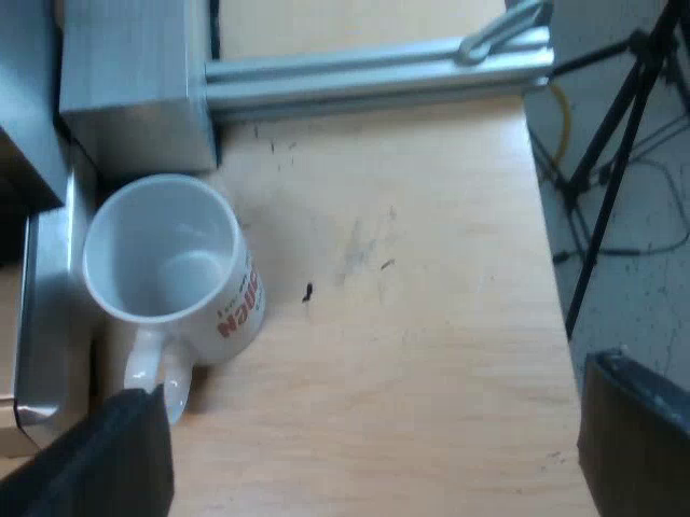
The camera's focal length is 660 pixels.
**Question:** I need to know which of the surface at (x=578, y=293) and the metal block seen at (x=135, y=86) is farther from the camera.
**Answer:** surface at (x=578, y=293)

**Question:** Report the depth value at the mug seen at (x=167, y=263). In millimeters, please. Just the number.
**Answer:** 419

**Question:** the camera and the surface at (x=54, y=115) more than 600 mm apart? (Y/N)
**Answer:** N.

